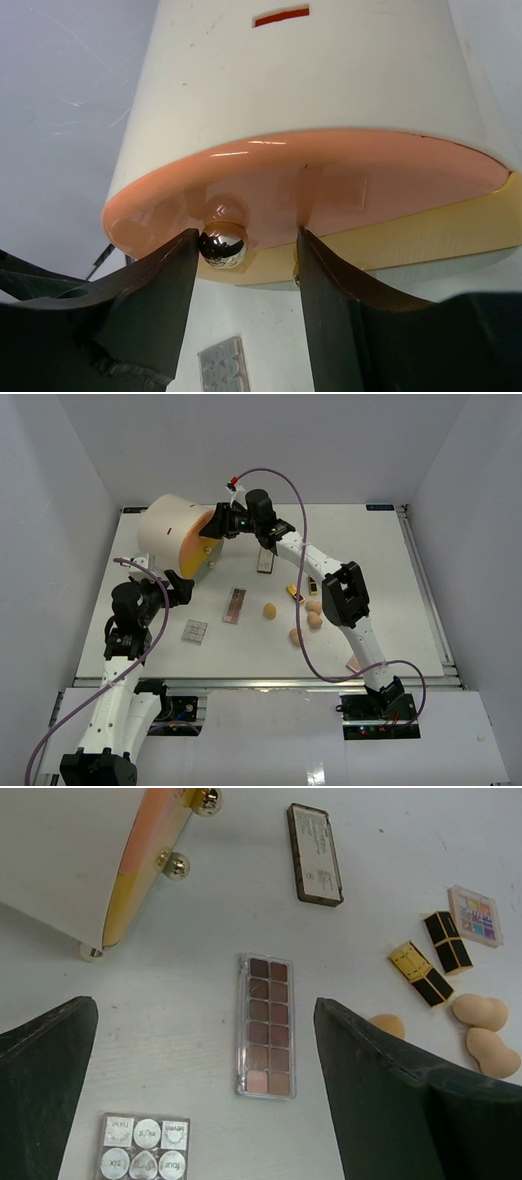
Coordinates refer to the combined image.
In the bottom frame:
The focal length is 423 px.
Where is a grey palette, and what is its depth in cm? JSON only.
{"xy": [139, 1163], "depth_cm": 29.9}
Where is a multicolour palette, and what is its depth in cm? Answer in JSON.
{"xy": [476, 916], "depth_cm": 54.9}
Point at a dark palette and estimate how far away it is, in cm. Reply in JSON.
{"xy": [315, 853], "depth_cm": 47.8}
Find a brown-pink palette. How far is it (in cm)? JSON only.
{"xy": [266, 1026], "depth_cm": 38.2}
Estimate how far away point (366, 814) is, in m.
0.56
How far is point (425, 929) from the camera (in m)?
0.51
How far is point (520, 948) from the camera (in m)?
0.56
